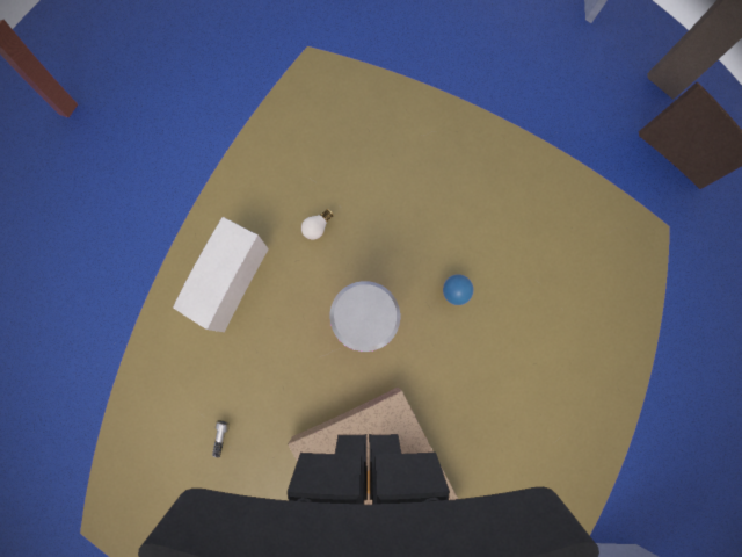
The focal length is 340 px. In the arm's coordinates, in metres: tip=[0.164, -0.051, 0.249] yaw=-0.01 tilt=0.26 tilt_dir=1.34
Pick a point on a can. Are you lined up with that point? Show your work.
Can: at (364, 316)
Where the gripper would land: (354, 383)
Error right in the picture ≈ 0.007 m
Error up in the picture ≈ 0.074 m
Picture right, in the arm's axes = (cos(yaw), sin(yaw)) = (cos(-0.01), sin(-0.01)) = (1.000, -0.010)
Picture up, in the arm's axes = (-sin(yaw), cos(yaw)) = (0.010, 1.000)
Move = error right × picture right + error up × picture up = 0.007 × (1.000, -0.010) + 0.074 × (0.010, 1.000) = (0.008, 0.074) m
Target = tip + move = (0.164, -0.051) + (0.008, 0.074) = (0.172, 0.023) m
Length of the move = √(0.008² + 0.074²) = 0.074 m
Lined up (within 0.02 m)? 0.074 ≥ 0.02, so no
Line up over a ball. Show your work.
Ball: at (458, 289)
Where the gripper would land: (354, 383)
Error right in the picture ≈ 0.127 m
Error up in the picture ≈ 0.114 m
Picture right, in the arm's axes = (cos(yaw), sin(yaw)) = (cos(-0.01), sin(-0.01)) = (1.000, -0.010)
Picture up, in the arm's axes = (-sin(yaw), cos(yaw)) = (0.010, 1.000)
Move = error right × picture right + error up × picture up = 0.127 × (1.000, -0.010) + 0.114 × (0.010, 1.000) = (0.128, 0.113) m
Target = tip + move = (0.164, -0.051) + (0.128, 0.113) = (0.292, 0.062) m
Length of the move = √(0.128² + 0.113²) = 0.171 m
Already lined up (within 0.02 m)? 0.171 ≥ 0.02, so no
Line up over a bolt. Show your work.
Bolt: at (219, 436)
Where the gripper would land: (354, 383)
Error right in the picture ≈ -0.172 m
Error up in the picture ≈ -0.077 m
Picture right, in the arm's axes = (cos(yaw), sin(yaw)) = (cos(-0.01), sin(-0.01)) = (1.000, -0.010)
Picture up, in the arm's axes = (-sin(yaw), cos(yaw)) = (0.010, 1.000)
Move = error right × picture right + error up × picture up = -0.172 × (1.000, -0.010) + (-0.077) × (0.010, 1.000) = (-0.173, -0.075) m
Target = tip + move = (0.164, -0.051) + (-0.173, -0.075) = (-0.009, -0.126) m
Length of the move = √((-0.173)² + (-0.075)²) = 0.189 m
Already lined up (within 0.02 m)? 0.189 ≥ 0.02, so no
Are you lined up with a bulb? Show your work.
Bulb: at (315, 224)
Where the gripper would land: (354, 383)
Error right in the picture ≈ -0.050 m
Error up in the picture ≈ 0.198 m
Picture right, in the arm's axes = (cos(yaw), sin(yaw)) = (cos(-0.01), sin(-0.01)) = (1.000, -0.010)
Picture up, in the arm's axes = (-sin(yaw), cos(yaw)) = (0.010, 1.000)
Move = error right × picture right + error up × picture up = -0.050 × (1.000, -0.010) + 0.198 × (0.010, 1.000) = (-0.048, 0.199) m
Target = tip + move = (0.164, -0.051) + (-0.048, 0.199) = (0.116, 0.148) m
Length of the move = √((-0.048)² + 0.199²) = 0.205 m
Lined up (within 0.02 m)? 0.205 ≥ 0.02, so no
